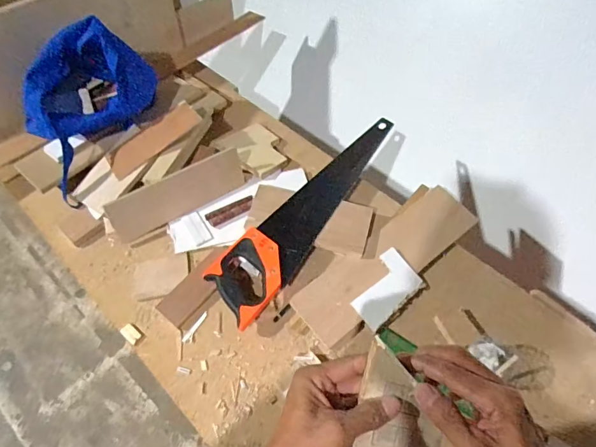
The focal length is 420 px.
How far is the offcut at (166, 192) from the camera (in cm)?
78.1
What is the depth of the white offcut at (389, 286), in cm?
72.2
